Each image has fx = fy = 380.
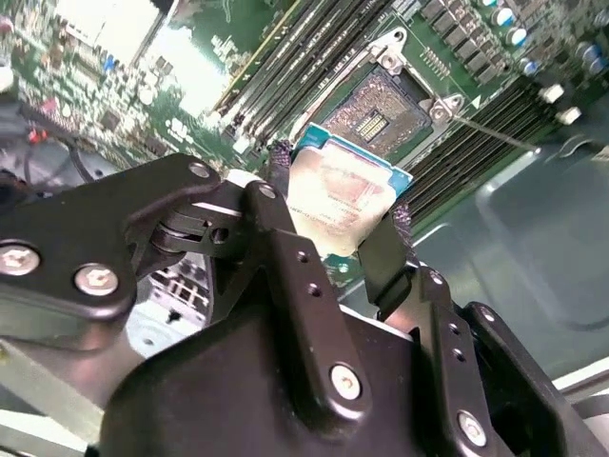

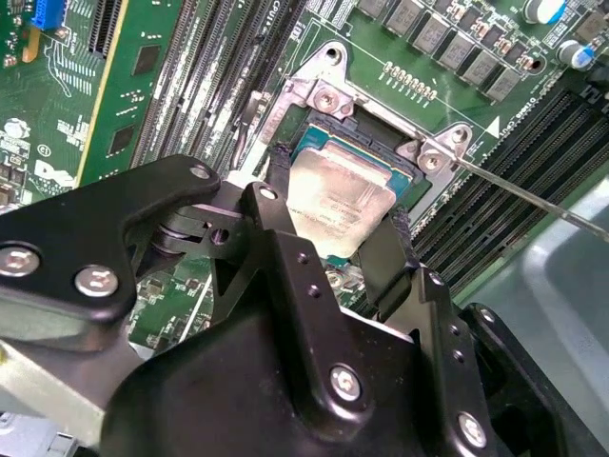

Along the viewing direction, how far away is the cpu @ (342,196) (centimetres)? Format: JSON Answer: {"answer_cm": 14.4}
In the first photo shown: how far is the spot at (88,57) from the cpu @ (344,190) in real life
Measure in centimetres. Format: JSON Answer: {"answer_cm": 19.2}
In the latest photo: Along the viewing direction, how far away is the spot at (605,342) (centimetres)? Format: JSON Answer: {"answer_cm": 12.8}
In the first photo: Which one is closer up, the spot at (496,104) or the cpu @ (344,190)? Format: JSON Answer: {"answer": "cpu @ (344,190)"}
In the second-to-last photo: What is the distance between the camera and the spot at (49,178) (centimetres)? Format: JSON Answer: {"answer_cm": 26.4}
